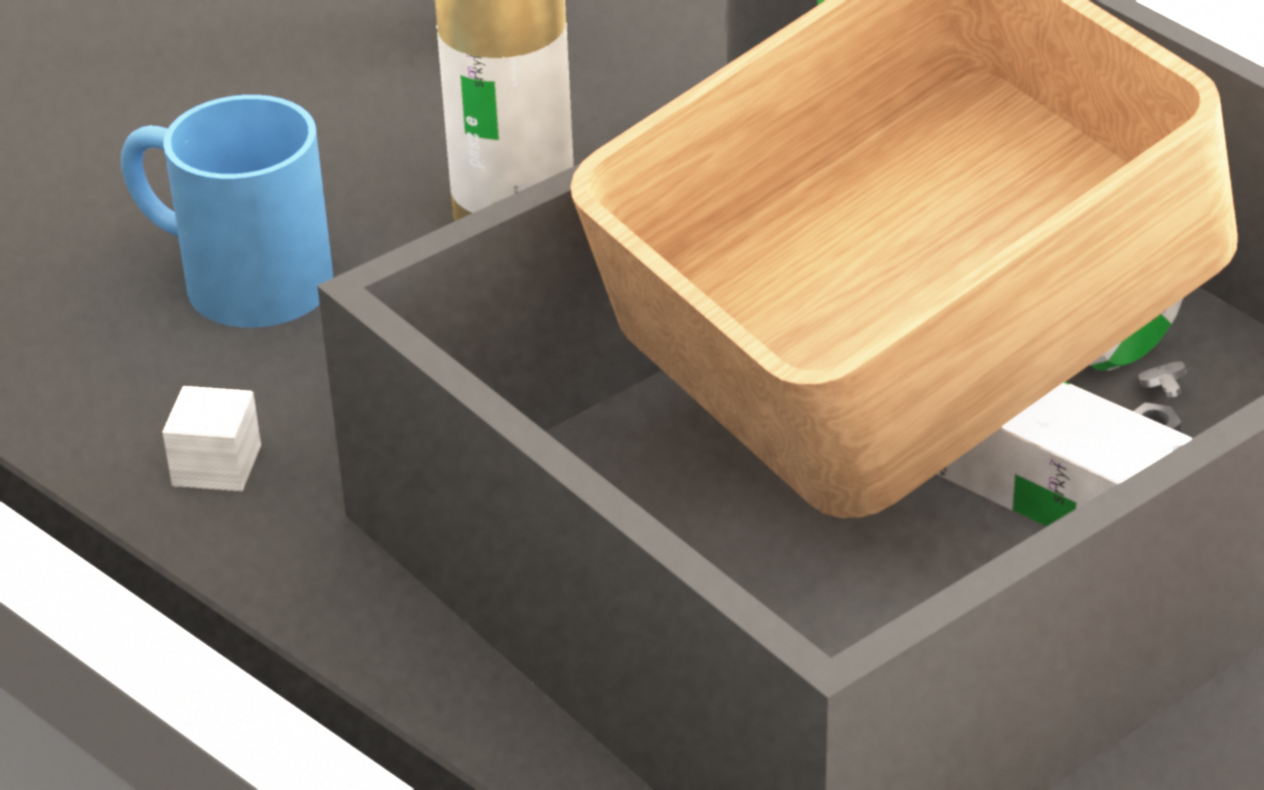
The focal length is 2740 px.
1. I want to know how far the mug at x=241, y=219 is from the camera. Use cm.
~122.1 cm.
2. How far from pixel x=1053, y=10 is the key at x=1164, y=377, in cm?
~17.8 cm.
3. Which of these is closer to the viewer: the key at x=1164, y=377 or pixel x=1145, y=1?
The key at x=1164, y=377.
